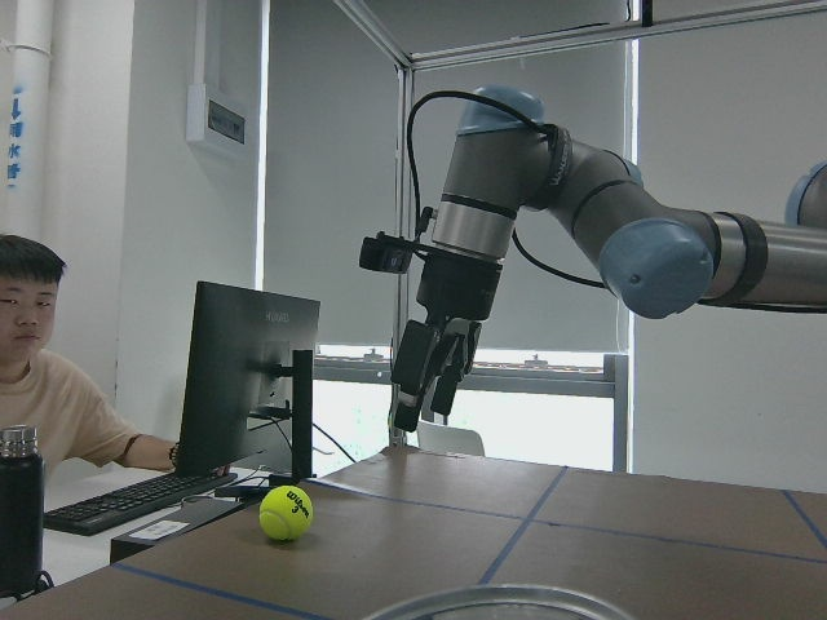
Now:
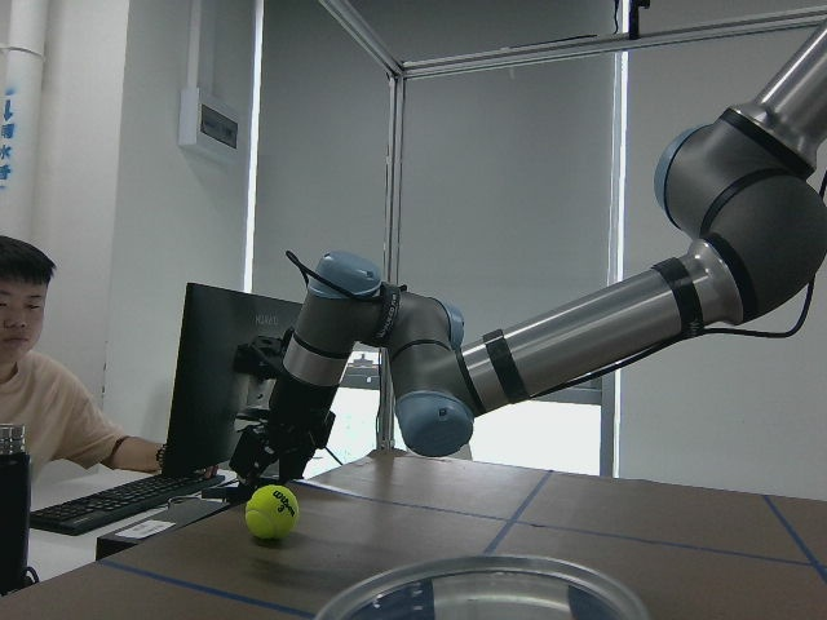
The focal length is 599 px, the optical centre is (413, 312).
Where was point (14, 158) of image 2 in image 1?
[23, 156]
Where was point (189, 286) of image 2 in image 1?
[199, 284]
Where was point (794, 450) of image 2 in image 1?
[810, 442]
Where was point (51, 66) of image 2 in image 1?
[58, 64]
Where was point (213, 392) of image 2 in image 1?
[225, 390]
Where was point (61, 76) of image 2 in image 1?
[68, 74]
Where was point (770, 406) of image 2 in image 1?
[786, 398]
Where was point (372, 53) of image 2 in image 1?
[381, 46]
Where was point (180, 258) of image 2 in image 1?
[189, 255]
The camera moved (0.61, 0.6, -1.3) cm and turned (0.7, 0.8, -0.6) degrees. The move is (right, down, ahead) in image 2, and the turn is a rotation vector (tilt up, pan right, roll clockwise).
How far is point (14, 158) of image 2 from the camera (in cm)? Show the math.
Match in image 1: (23, 156)
Lens distortion: small
With the camera's turn undone = (23, 156) rotated by (-0.7, -0.8, 0.6) degrees = (14, 158)
Shift in x = 14 - 14 = 0 px, too small to triangulate
Estimated depth: about 214.5 cm
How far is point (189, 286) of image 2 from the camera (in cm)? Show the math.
Match in image 1: (199, 284)
Lens distortion: small
With the camera's turn undone = (199, 284) rotated by (-0.7, -0.8, 0.6) degrees = (190, 289)
Shift in y = 289 - 286 = 3 px, too small to triangulate
Estimated depth: about 95.3 cm
